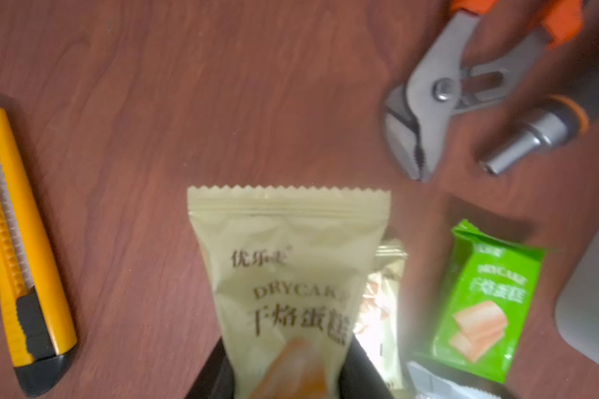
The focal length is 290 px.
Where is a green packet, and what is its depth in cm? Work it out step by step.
Pixel: (495, 267)
Edge pixels: (460, 369), (499, 239)
Size in the image = sqrt((499 - 460)^2 + (369 - 239)^2) = 136 px
True size ≈ 7.0 cm
Distance = focal length * true size / size in the image = 290 * 7.0 / 136 = 14.9 cm
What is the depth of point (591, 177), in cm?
16.6
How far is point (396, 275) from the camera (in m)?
0.156
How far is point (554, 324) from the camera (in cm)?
17.2
